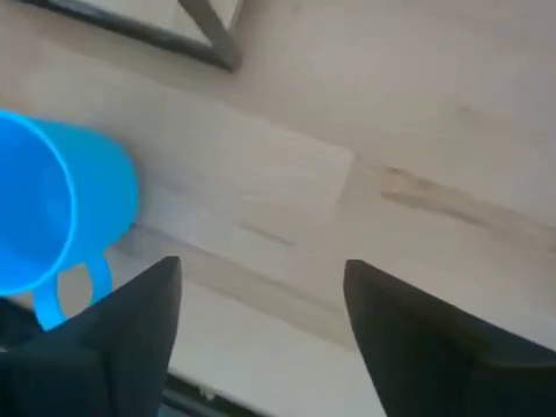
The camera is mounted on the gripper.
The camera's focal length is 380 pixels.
Which horizontal and vertical shift centers the end effector on the handle @ column 45, row 299 (inches)? Tell me briefly.

About 4 in left and 2 in down.

gripper to the bright blue mug: go left or go right? Answer in a sentence.

That's left.

How much farther forward along the gripper's axis is the handle @ column 45, row 299 than the fingertips (inches)? Tell me briefly.

About 3 in, forward only.

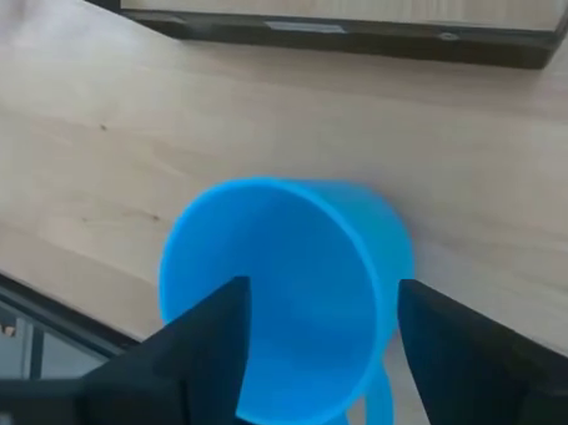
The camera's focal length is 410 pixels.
How much farther forward along the gripper's axis is the bright blue mug than the fingertips (inches)? Tell me briefly.

About 4 in, forward only.

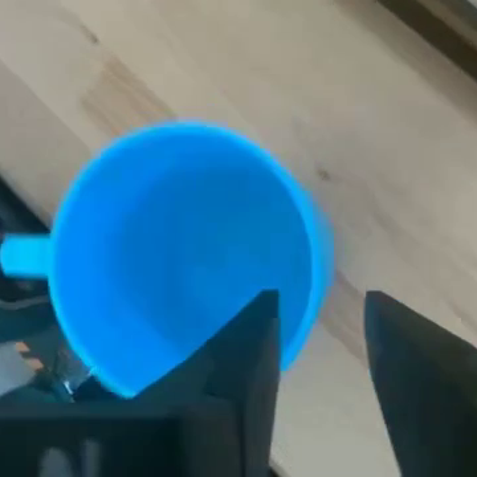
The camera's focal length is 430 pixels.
How much farther forward along the gripper's axis is the handle than the fingertips (inches)? Tell me briefly.

About 2 in, forward only.

